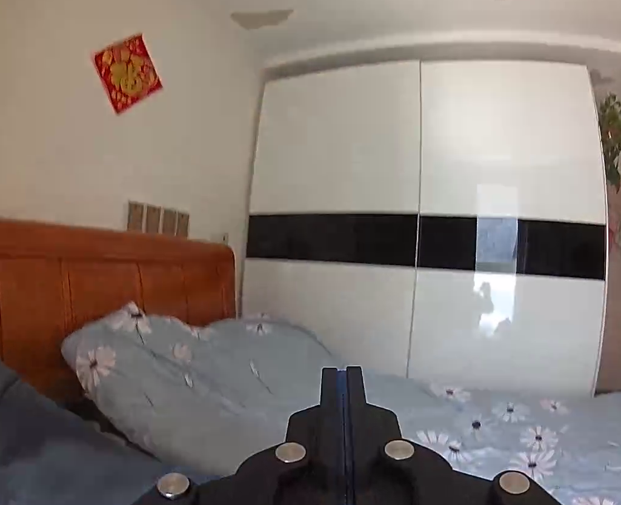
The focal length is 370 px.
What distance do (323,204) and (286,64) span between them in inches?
43.73

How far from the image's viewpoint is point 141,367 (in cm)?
106.8

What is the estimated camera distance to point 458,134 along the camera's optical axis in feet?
6.09

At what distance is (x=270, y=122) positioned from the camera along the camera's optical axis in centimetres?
240.0

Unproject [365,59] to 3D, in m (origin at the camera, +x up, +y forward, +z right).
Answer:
(1.307, 2.246, 0.349)

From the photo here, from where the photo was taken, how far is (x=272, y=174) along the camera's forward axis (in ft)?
7.71

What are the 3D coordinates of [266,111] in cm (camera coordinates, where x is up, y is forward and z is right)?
(97.2, 242.4, -31.1)

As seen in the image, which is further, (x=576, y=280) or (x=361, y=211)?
(x=361, y=211)

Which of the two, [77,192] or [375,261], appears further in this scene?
[375,261]

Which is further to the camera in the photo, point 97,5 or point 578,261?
point 578,261

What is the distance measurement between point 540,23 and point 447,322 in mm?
1845

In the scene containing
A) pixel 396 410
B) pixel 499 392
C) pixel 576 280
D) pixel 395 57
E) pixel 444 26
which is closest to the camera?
pixel 396 410

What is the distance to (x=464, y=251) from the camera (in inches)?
71.09

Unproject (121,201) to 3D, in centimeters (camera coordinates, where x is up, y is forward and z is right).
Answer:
(24.4, 153.7, -86.4)

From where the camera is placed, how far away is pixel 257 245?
7.692 ft

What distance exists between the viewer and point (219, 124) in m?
2.14

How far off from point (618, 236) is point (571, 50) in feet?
6.30

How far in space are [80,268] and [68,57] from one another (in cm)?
89.7

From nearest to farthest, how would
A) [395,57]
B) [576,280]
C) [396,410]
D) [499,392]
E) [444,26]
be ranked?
[396,410], [499,392], [576,280], [444,26], [395,57]

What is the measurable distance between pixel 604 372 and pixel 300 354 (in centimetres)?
296.9

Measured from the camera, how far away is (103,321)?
46.10 inches

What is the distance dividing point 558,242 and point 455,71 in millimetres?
1134

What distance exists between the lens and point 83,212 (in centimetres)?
134.4
